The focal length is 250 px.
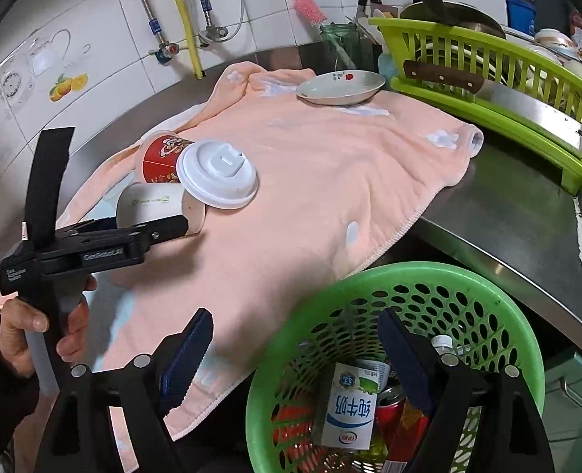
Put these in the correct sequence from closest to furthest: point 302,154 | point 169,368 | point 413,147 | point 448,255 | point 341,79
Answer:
point 169,368 < point 448,255 < point 413,147 < point 302,154 < point 341,79

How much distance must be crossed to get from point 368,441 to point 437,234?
0.793 ft

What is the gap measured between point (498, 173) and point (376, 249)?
0.210m

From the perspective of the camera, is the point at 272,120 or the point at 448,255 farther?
the point at 272,120

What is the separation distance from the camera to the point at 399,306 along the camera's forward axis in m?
0.246

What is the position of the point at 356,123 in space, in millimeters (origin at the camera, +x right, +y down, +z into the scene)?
(93, -163, 317)

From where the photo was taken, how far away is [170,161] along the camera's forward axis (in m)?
0.250

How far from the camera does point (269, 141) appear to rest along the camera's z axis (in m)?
0.345

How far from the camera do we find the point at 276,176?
0.921ft

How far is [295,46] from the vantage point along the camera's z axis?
466 millimetres

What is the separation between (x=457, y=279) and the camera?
0.193 m

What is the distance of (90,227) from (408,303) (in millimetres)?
334

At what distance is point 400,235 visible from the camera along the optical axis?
22.0cm

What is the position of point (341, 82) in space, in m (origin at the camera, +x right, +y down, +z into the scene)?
(0.113, -0.351, 0.470)

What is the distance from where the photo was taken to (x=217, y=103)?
0.508m

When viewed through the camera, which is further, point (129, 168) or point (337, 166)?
point (129, 168)

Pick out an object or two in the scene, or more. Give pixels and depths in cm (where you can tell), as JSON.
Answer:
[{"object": "green basket", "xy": [494, 314], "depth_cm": 17.1}, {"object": "milk carton", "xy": [350, 406], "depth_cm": 22.8}, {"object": "desk", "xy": [506, 213]}]

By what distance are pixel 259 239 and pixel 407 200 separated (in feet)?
0.483
